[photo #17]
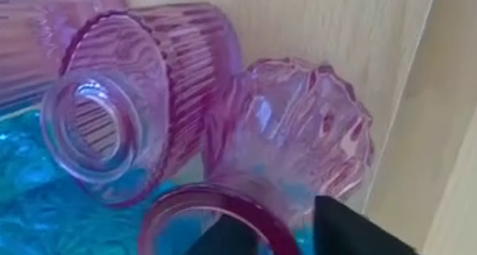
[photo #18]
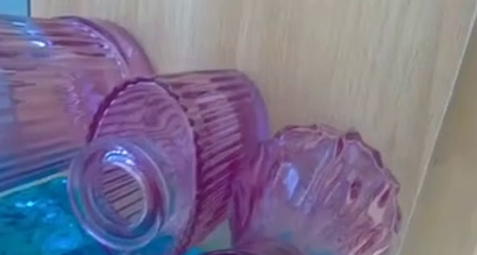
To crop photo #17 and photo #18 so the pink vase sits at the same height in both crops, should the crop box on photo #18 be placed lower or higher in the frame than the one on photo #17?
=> lower
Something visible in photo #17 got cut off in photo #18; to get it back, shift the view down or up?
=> down
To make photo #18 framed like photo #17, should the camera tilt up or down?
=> down
